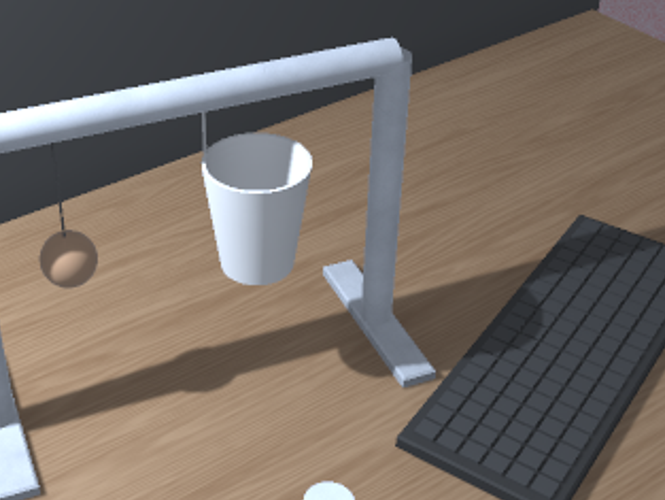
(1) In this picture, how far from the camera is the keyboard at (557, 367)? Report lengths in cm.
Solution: ~92.9cm
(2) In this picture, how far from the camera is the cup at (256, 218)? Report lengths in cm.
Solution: ~78.1cm
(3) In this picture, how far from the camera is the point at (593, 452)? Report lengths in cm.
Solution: ~86.2cm
